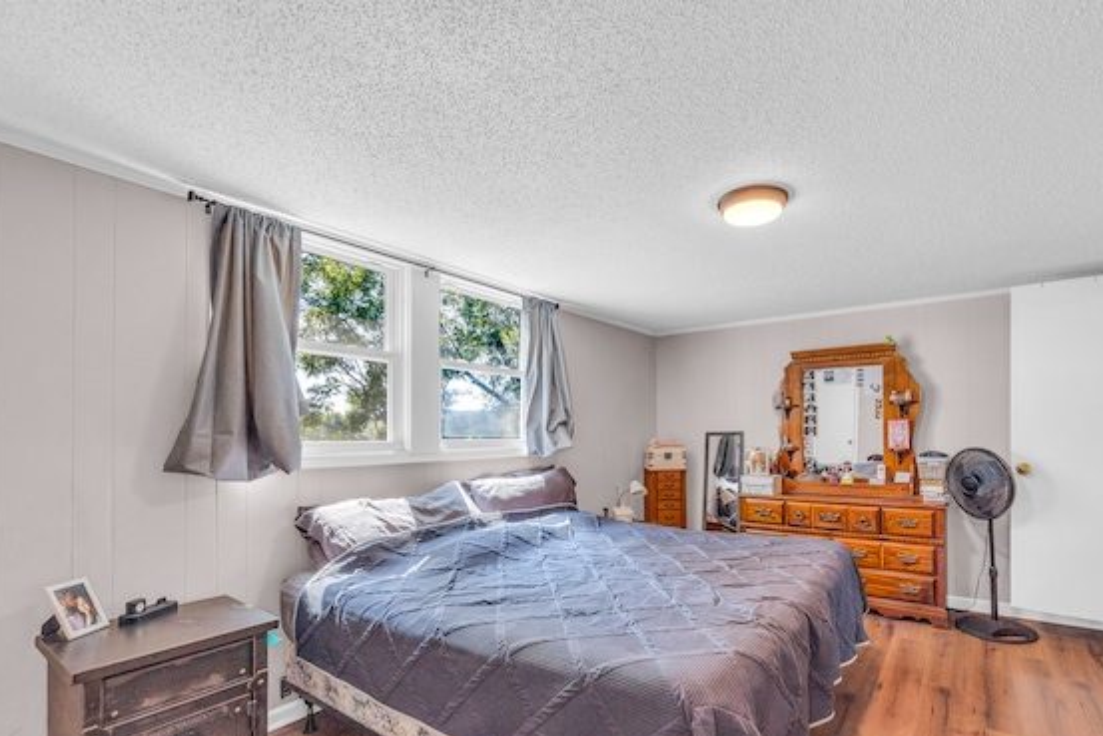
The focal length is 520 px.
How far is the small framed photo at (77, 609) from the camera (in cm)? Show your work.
Opposite edges: (67, 580), (87, 634)
Real size ≈ 19.3 cm
Apparent size = √((87 − 67)² + (634 − 580)²) = 58 px
Distance from the camera = focal length × real size ÷ apparent size = 520 × 19.3 ÷ 58 = 173.0 cm
